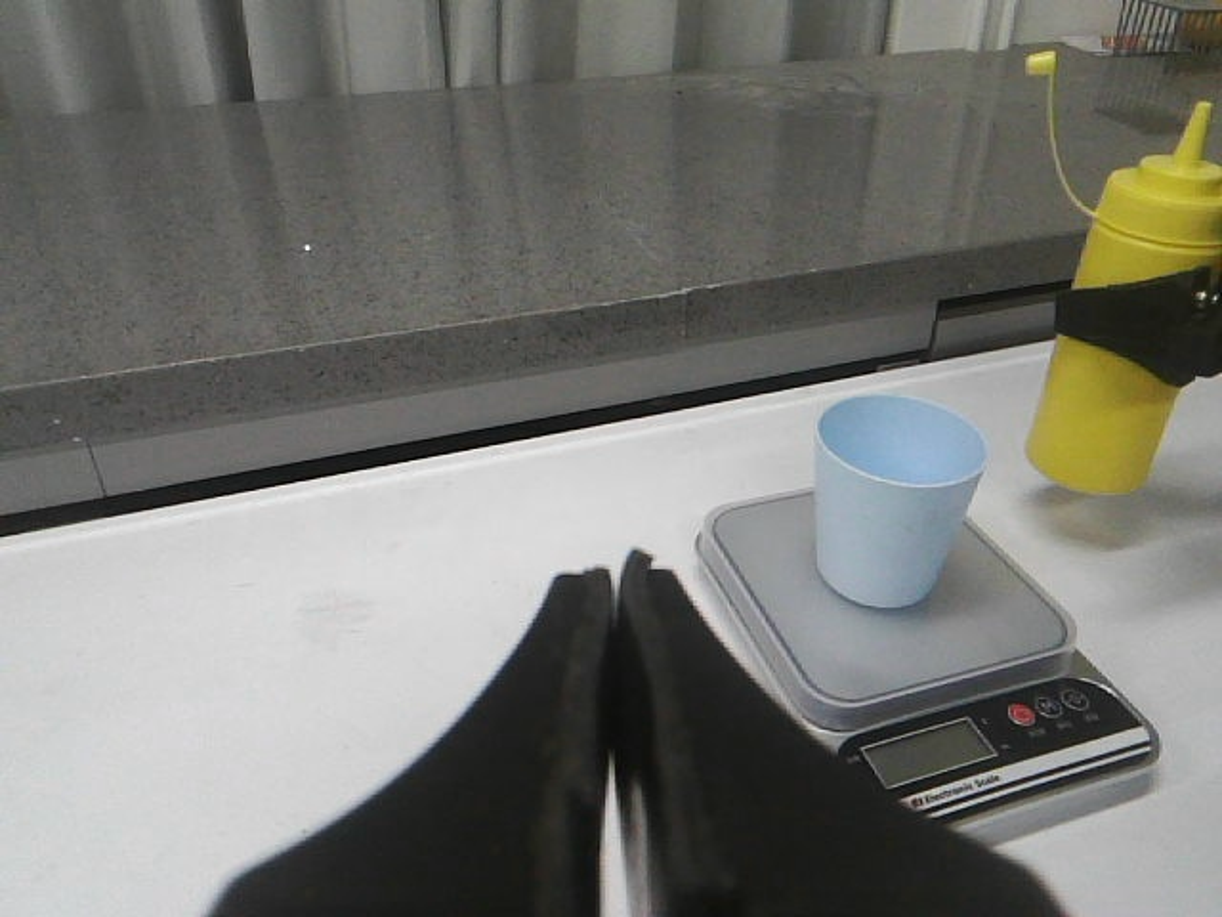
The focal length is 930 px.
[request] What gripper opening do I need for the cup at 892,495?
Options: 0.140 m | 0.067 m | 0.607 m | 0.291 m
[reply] 0.067 m
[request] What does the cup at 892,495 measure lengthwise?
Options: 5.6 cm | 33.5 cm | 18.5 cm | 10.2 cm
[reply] 10.2 cm
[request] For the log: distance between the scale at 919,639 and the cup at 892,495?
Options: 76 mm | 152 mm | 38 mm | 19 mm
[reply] 76 mm
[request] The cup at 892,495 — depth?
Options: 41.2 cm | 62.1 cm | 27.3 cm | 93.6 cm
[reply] 41.2 cm
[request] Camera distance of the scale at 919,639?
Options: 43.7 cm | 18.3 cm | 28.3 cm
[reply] 43.7 cm
